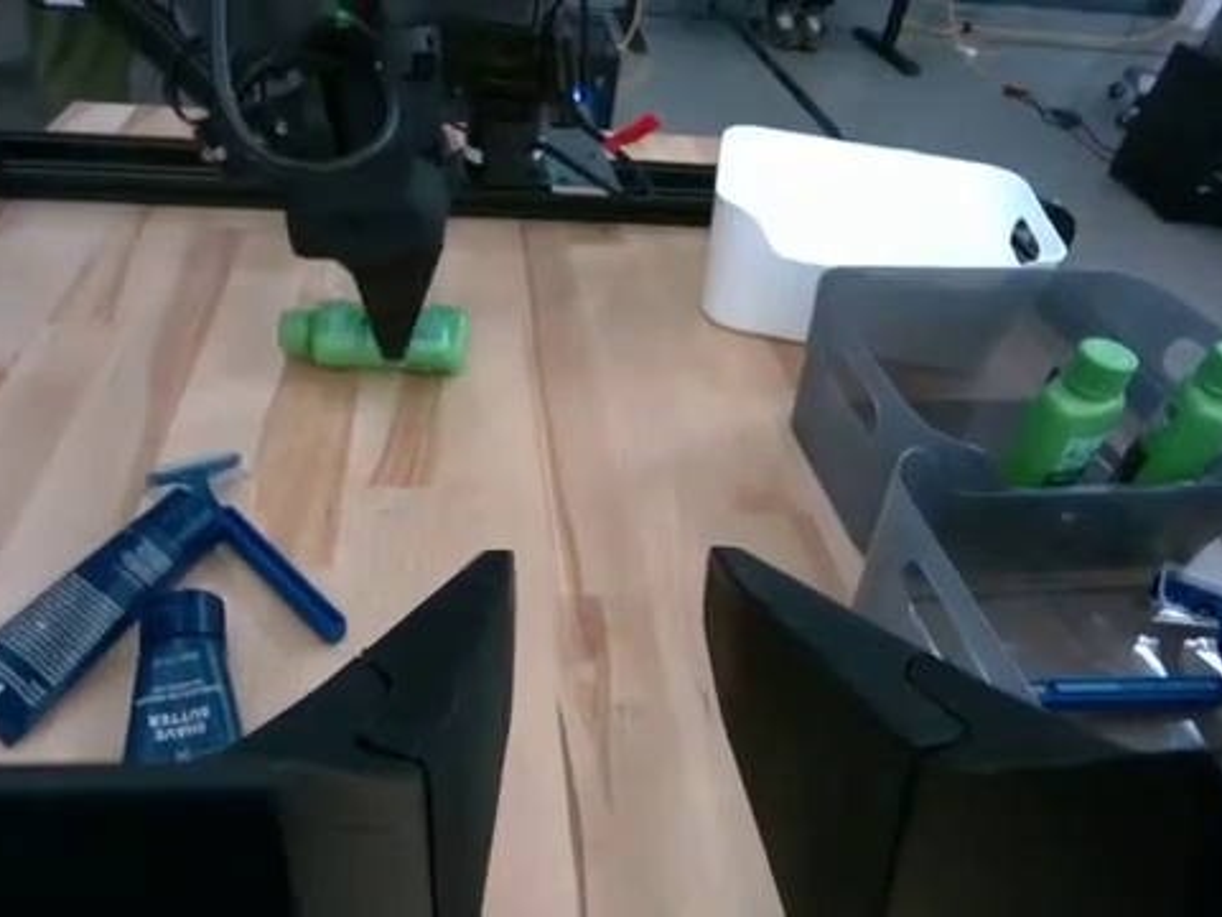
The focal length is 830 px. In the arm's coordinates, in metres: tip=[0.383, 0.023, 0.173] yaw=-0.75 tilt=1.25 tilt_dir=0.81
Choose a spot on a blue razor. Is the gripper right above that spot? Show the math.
Blue razor: at (250, 546)
Where the gripper would land: below the picture
Gap right in the picture ≈ -0.126 m
Gap up in the picture ≈ 0.165 m
Picture right, in the arm's axes = (cos(yaw), sin(yaw)) = (cos(-0.75), sin(-0.75)) = (0.732, -0.682)
Picture up, in the arm's axes = (-sin(yaw), cos(yaw)) = (0.682, 0.732)
Move = gap right · picture right + gap up · picture up = -0.126 · (0.732, -0.682) + 0.165 · (0.682, 0.732) = (0.020, 0.207) m
Target = tip + move = (0.383, 0.023) + (0.020, 0.207) = (0.403, 0.230) m
Length of the move = √(0.020² + 0.207²) = 0.208 m
Lined up (within 0.02 m)? 0.208 ≥ 0.02, so no
